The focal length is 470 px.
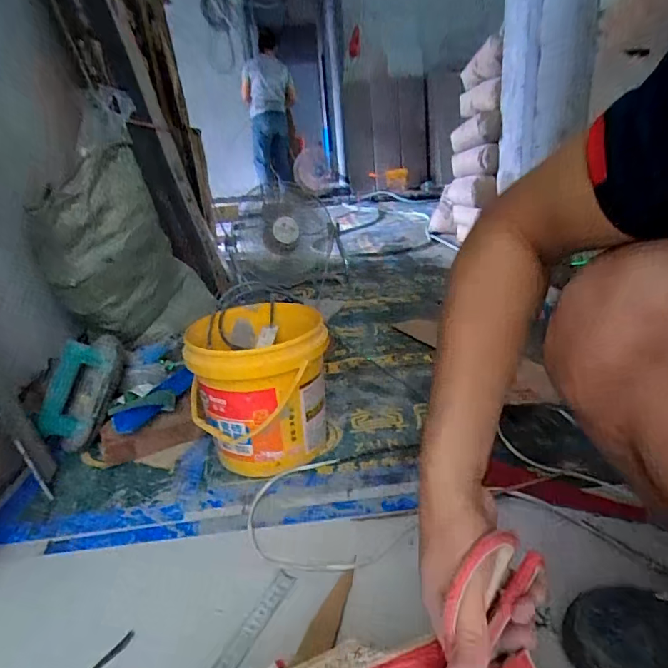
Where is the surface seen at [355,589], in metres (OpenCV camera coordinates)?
(0.027, 0.316, 0.578)

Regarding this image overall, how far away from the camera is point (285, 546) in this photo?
25.71 inches

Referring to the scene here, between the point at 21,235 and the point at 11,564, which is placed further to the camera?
the point at 21,235

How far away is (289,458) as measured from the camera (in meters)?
0.829

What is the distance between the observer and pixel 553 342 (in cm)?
33.9

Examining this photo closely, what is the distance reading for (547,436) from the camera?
0.861 meters

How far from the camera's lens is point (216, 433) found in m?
0.794

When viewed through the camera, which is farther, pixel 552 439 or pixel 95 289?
pixel 95 289

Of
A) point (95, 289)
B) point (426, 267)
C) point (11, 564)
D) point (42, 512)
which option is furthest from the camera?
point (426, 267)

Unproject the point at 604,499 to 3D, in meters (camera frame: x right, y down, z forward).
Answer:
(0.403, 0.246, 0.695)

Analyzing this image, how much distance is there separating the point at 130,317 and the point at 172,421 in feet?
0.945

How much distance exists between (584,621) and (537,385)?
0.399m

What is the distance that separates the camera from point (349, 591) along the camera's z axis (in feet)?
1.878

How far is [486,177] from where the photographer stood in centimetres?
217.6

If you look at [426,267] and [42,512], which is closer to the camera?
[42,512]

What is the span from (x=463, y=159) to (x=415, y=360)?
4.282ft

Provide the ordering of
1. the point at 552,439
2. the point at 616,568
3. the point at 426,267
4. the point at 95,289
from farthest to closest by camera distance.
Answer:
1. the point at 426,267
2. the point at 95,289
3. the point at 552,439
4. the point at 616,568

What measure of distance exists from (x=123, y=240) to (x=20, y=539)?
577 mm

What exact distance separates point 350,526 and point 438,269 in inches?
61.92

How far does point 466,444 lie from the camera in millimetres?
361

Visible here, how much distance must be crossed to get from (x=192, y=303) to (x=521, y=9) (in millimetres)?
2078

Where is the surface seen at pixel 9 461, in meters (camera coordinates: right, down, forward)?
(-0.546, 0.214, 0.786)

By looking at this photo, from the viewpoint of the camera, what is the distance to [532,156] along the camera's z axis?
2.191 metres
